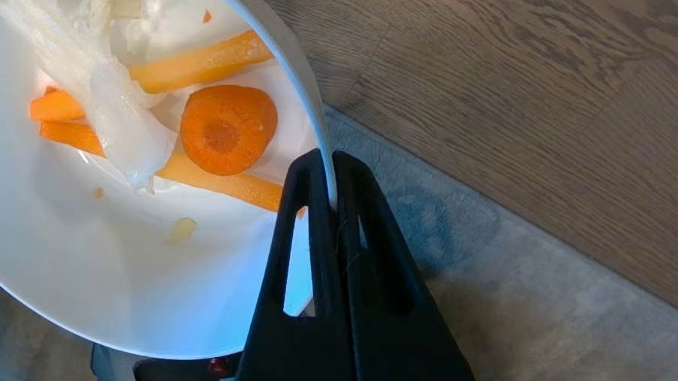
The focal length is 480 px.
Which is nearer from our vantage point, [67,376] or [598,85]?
[598,85]

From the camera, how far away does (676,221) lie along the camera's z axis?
748 mm

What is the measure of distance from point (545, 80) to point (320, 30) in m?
0.310

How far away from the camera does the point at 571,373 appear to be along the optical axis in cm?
90.0

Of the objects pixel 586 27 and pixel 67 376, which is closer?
pixel 586 27

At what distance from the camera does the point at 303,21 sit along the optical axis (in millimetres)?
659

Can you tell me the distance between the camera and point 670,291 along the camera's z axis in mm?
804

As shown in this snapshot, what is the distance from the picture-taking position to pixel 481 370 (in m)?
0.916

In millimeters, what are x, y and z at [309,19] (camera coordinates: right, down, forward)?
(-43, -236, 658)

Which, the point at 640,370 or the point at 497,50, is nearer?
the point at 497,50

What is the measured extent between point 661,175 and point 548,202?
15.0cm

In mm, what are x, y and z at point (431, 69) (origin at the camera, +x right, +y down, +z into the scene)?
(124, -166, 676)

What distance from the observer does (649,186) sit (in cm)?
72.7

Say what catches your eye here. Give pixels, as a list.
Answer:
- scraps [227, 129]

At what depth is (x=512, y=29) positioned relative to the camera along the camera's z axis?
64.5 centimetres

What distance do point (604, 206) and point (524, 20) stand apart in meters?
0.306

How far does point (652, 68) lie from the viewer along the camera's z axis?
654 millimetres

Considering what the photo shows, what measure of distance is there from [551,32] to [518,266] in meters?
0.364
